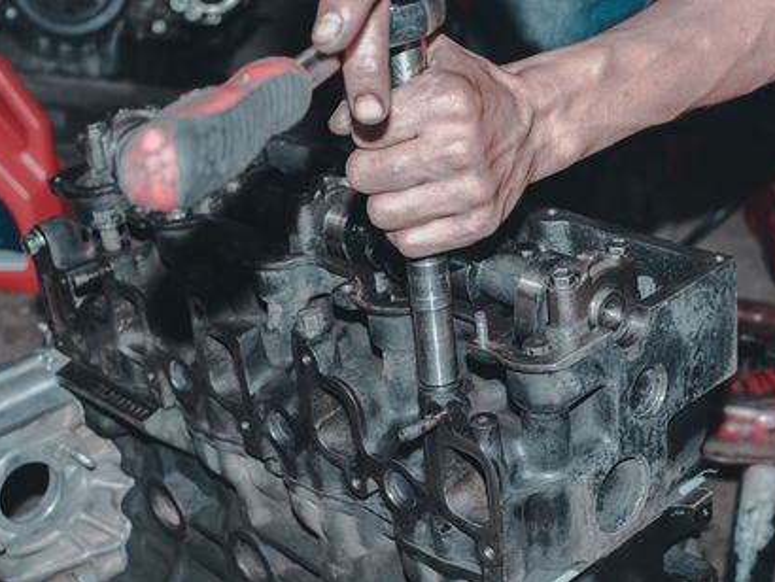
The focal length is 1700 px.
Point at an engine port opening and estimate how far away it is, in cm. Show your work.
Position in the image: (464, 486)
Edges: (448, 448), (481, 524)
Span in pixels = sqrt((481 - 448)^2 + (524 - 448)^2) = 83 px
Physical span: about 5.2 cm
Depth = focal length * physical span / span in pixels = 1700 * 5.2 / 83 = 106.5 cm
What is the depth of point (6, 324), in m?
2.040
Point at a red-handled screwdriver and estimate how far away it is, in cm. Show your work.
Position in the image: (216, 131)
Edges: (123, 191), (333, 57)
Span in pixels = sqrt((333 - 123)^2 + (191 - 57)^2) = 249 px
Physical span: about 12.2 cm
Depth = focal length * physical span / span in pixels = 1700 * 12.2 / 249 = 83.3 cm
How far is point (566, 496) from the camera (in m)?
1.044
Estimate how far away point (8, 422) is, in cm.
128.3
